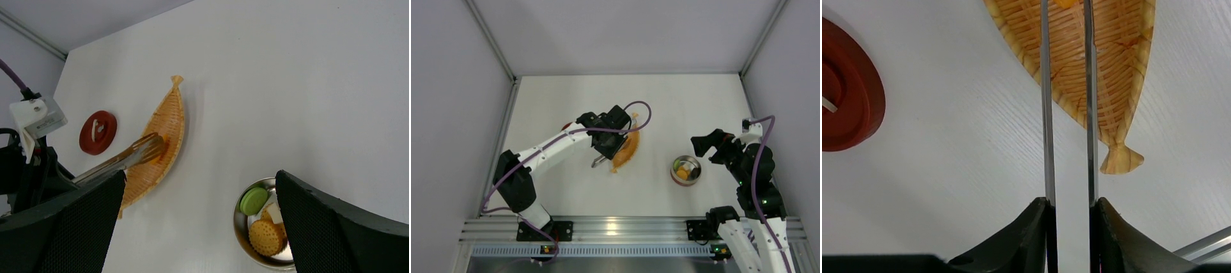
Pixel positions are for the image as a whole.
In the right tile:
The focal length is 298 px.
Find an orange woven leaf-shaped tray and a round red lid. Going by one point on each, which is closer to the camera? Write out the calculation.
Orange woven leaf-shaped tray: at (1114, 52), depth ≈ 20.6 cm
Round red lid: at (848, 98), depth ≈ 24.1 cm
Comparison: 20.6 < 24.1
Answer: orange woven leaf-shaped tray
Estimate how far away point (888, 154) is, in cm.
28.3
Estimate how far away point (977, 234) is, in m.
0.328
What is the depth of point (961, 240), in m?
0.334
